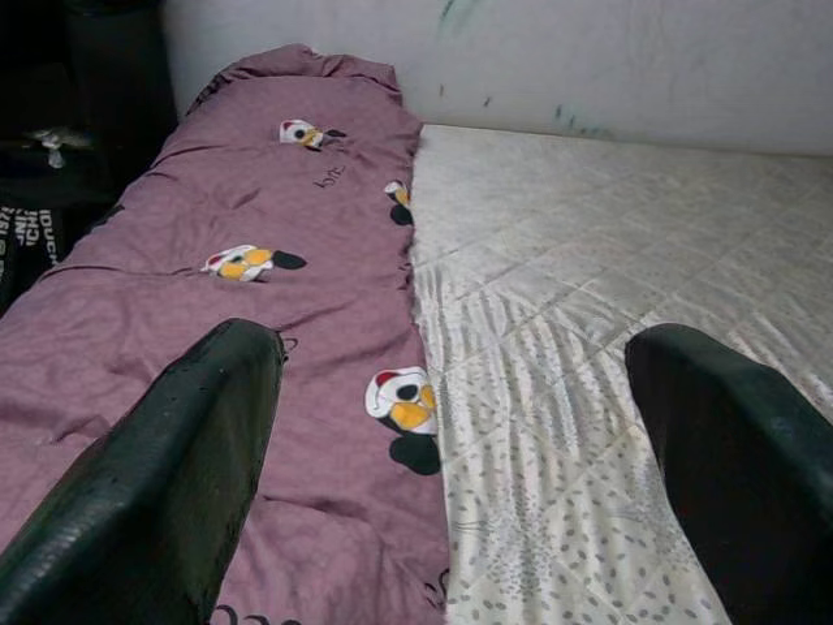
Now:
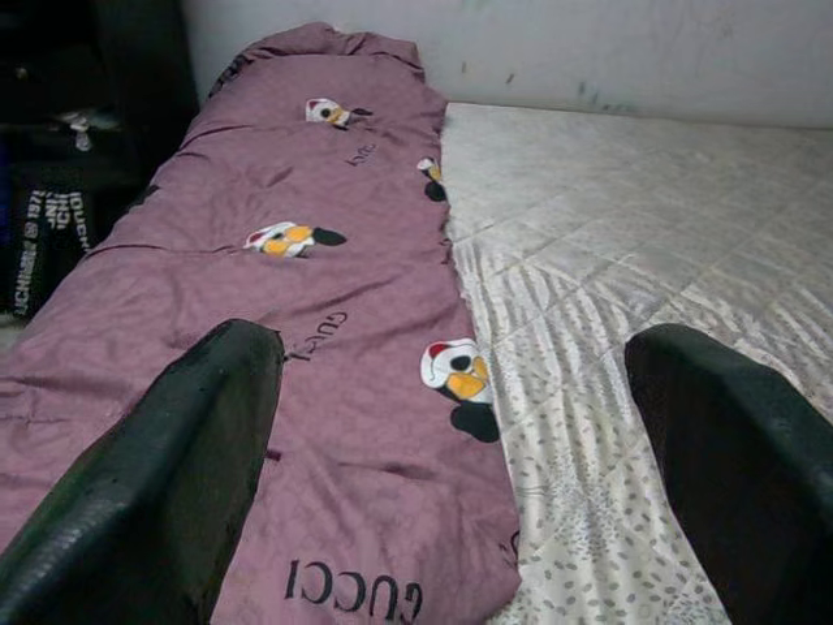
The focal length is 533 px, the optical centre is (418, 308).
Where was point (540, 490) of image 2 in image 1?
[477, 525]
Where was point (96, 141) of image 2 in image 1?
[69, 159]
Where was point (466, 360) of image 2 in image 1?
[413, 388]
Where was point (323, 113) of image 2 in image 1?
[297, 134]
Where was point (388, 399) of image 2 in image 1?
[328, 429]
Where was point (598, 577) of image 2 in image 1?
[526, 617]
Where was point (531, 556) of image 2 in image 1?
[461, 595]
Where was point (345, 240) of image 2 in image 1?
[305, 264]
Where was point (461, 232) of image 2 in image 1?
[424, 256]
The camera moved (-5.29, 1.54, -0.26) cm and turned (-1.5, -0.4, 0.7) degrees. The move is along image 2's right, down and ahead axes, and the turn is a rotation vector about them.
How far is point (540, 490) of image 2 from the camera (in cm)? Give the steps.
Match in image 1: (477, 525)
Lens distortion: small
Without the rotation = (477, 525) rotated by (1.5, 0.4, -0.7) degrees = (483, 508)
Disparity in x = 483 - 540 = -57 px
Pixels from centre = 483 - 418 = 65 px
Depth = (focal length × move right - pixels from centre × move ahead) / disparity = (533 × (-5.29) - 65 × (-0.26)) / (-57) = (-2819.57 - (-16.9)) / (-57) = -2802.67 / (-57) = 49.2 cm
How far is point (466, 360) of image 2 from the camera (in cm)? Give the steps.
Match in image 1: (413, 388)
Lens distortion: small
Without the rotation = (413, 388) rotated by (1.5, 0.4, -0.7) degrees = (418, 374)
Disparity in x = 418 - 466 = -48 px
Pixels from centre = 418 - 418 = 0 px
Depth = (focal length × move right - pixels from centre × move ahead) / disparity = (533 × (-5.29) - 0 × (-0.26)) / (-48) = (-2819.57 - 0) / (-48) = -2819.57 / (-48) = 58.7 cm
